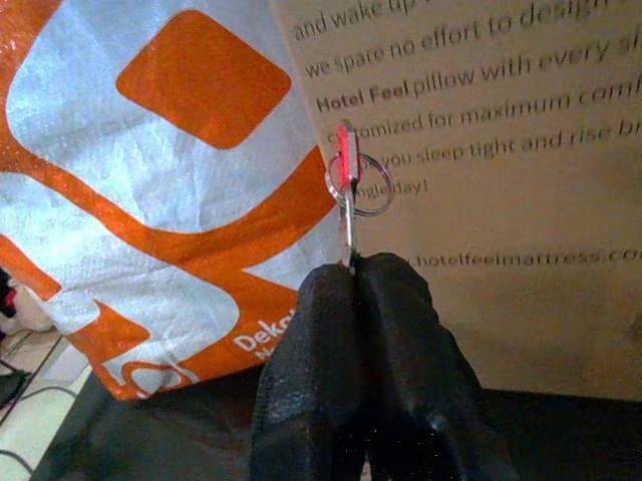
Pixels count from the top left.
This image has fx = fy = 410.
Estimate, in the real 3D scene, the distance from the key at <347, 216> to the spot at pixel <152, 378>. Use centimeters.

28.5 centimeters

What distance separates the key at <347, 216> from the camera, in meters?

0.104 meters

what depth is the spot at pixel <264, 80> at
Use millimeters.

201 millimeters

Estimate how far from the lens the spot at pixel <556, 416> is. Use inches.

9.7 inches

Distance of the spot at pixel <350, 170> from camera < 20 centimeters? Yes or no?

Yes

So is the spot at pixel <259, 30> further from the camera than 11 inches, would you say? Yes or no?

No

